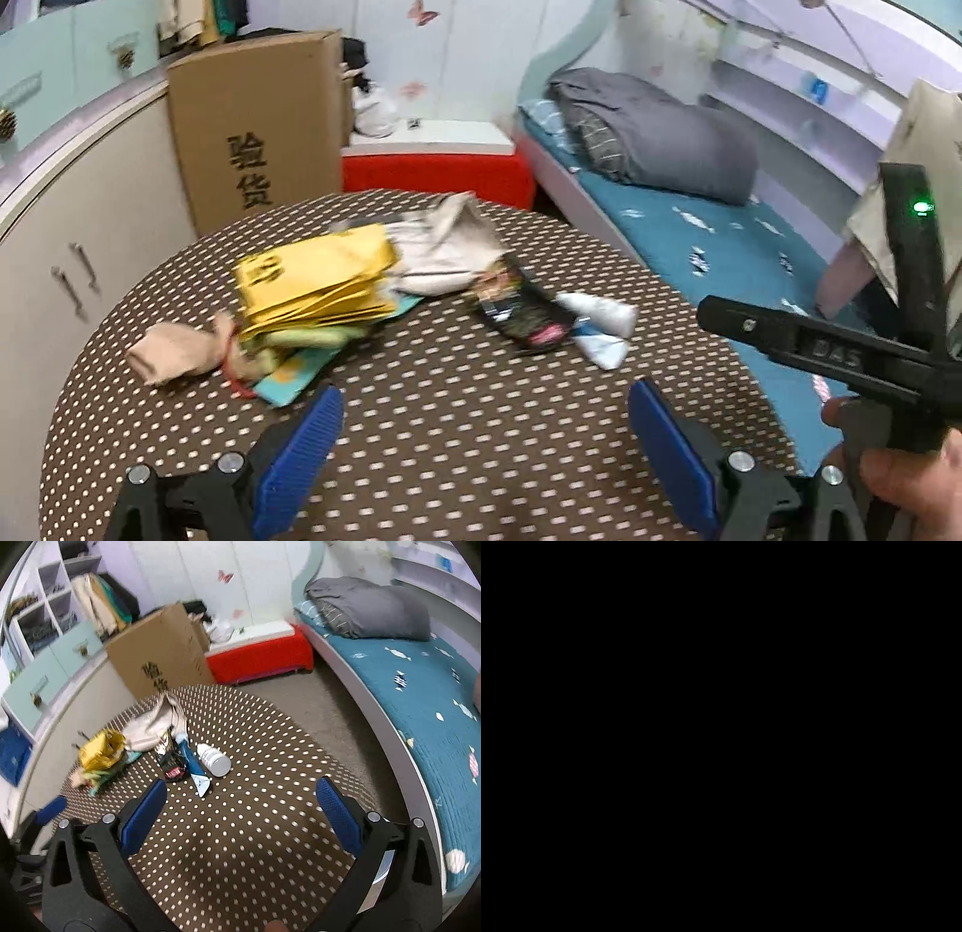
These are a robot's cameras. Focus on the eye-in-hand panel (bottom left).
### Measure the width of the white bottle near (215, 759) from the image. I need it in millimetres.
The white bottle near (215, 759): about 24 millimetres.

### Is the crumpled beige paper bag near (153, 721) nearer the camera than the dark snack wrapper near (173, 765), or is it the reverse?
The nearer one is the dark snack wrapper.

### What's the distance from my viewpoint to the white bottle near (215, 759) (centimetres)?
I'd say 19.5 centimetres.

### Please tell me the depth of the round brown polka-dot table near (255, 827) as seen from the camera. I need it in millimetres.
160 millimetres or so.

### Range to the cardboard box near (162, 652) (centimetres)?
86.7 centimetres, roughly.

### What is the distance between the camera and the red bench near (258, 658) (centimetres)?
Its depth is about 130.4 centimetres.

